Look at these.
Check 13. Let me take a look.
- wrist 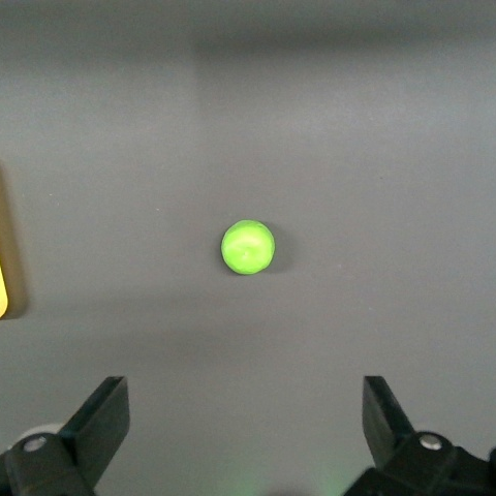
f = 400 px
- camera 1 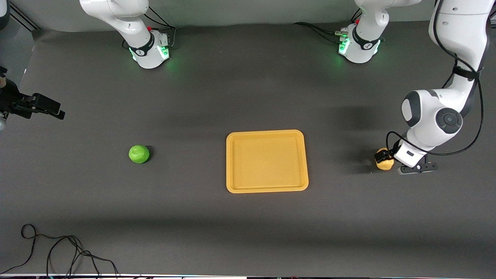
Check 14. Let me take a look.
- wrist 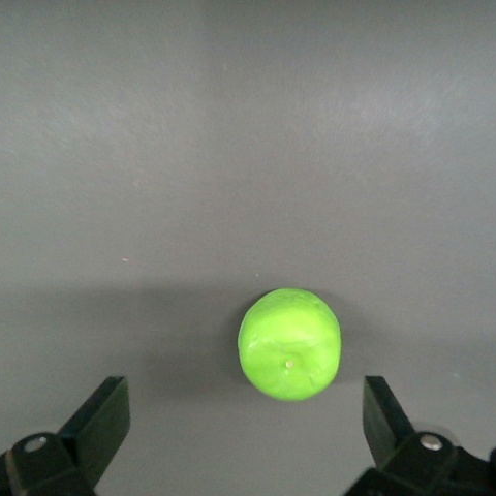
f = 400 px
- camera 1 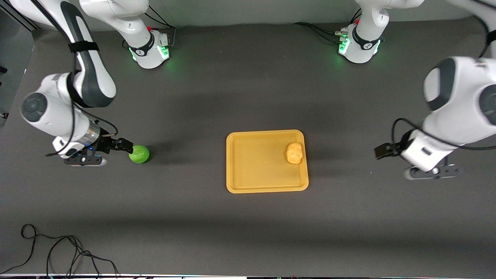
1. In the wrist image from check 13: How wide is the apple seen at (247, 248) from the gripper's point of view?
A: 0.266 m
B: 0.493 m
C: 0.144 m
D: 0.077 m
D
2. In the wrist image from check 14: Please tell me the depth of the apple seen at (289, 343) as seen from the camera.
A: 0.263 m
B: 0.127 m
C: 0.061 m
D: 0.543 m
A
